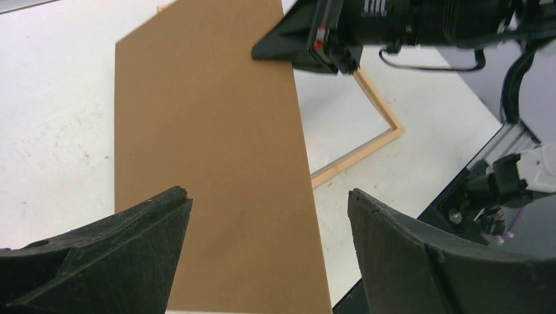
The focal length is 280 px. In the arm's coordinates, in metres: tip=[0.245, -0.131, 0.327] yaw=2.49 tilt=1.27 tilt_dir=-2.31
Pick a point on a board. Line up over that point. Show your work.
Board: at (210, 150)
Going straight down, the gripper lands at: (227, 230)
Gap right in the image: about -0.025 m
Gap up in the image: about 0.086 m
Image right, in the arm's axes = (cos(yaw), sin(yaw)) = (cos(2.49), sin(2.49)) = (-0.795, 0.606)
Image up, in the arm's axes = (-sin(yaw), cos(yaw)) = (-0.606, -0.795)
Move = gap right * image right + gap up * image up = -0.025 * (-0.795, 0.606) + 0.086 * (-0.606, -0.795) = (-0.032, -0.084) m
Target = tip + move = (0.245, -0.131) + (-0.032, -0.084) = (0.213, -0.215) m
Length of the move = sqrt((-0.032)^2 + (-0.084)^2) = 0.090 m
Lined up already (within 0.02 m)? 0.090 >= 0.02, so no
